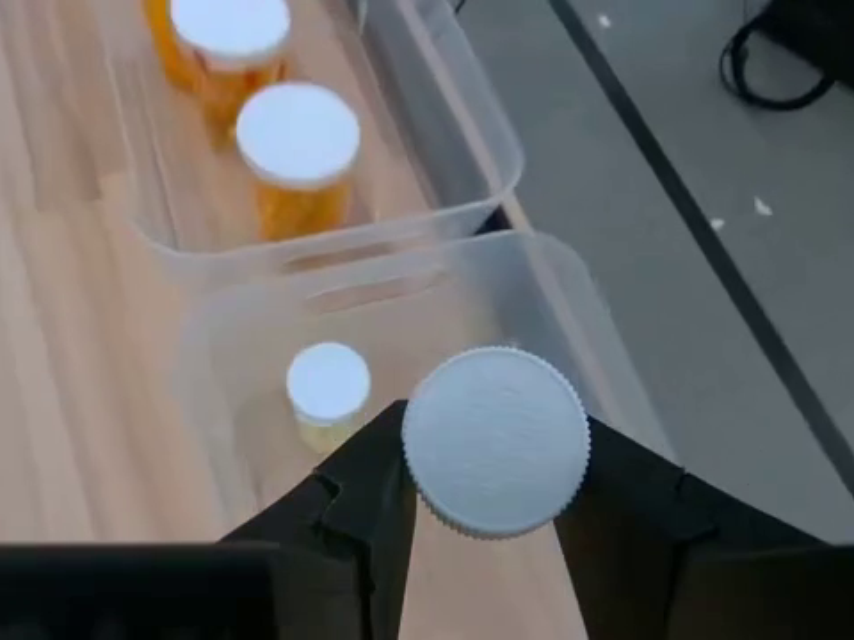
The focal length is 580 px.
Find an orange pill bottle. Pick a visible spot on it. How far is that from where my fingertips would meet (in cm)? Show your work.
Where the fingertips would meet: pixel (490, 420), depth ≈ 10.9 cm
Orange pill bottle: pixel (299, 127), depth ≈ 23.1 cm
Ahead = object depth − fingertip depth = 23.1 − 10.9 = 12.2 cm
Right of the fingertips ≈ -6.5 cm
Down from the fingertips ≈ -9.7 cm
Straight-line distance = √(ahead² + right² + down²) = √(12.2² + (-6.5)² + (-9.7)²) = 16.9 cm
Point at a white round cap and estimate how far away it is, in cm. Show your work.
Pixel: (497, 429)
Edges: (456, 358), (539, 525)
Size in the image = √((539 − 456)² + (525 − 358)²) = 186 px
Actual size ≈ 2.6 cm
Distance from the camera = focal length × actual size / size in the image = 580 × 2.6 / 186 = 8.1 cm
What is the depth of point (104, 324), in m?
0.252
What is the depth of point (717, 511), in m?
0.064
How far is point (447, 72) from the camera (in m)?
0.276
